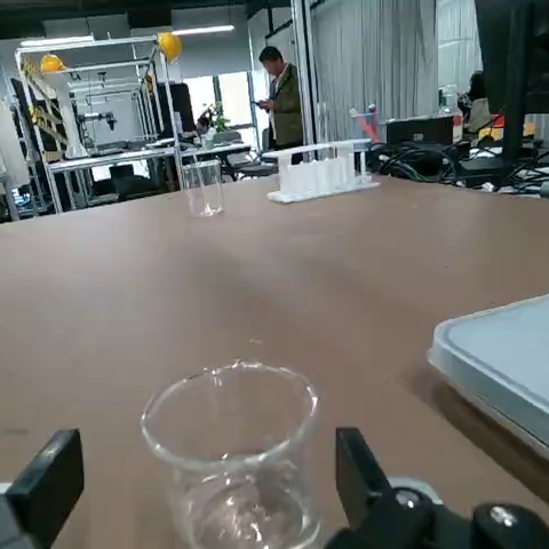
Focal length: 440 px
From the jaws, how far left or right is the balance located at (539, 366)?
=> right 14.6 cm
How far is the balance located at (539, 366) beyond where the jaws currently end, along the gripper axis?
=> roughly 4.6 cm
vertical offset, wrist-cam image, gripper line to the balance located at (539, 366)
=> up 0.8 cm
